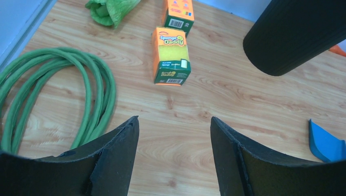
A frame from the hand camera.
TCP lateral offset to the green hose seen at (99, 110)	Left 0.138 metres
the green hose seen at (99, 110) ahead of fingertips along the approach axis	0.105 metres
